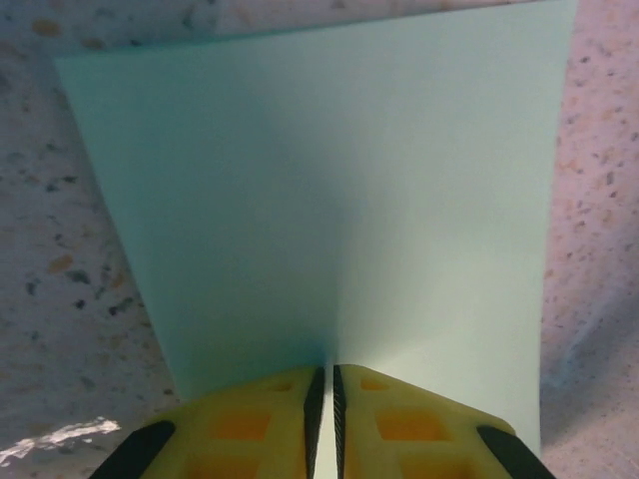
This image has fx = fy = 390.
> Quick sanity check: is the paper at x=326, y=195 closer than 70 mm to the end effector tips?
Yes
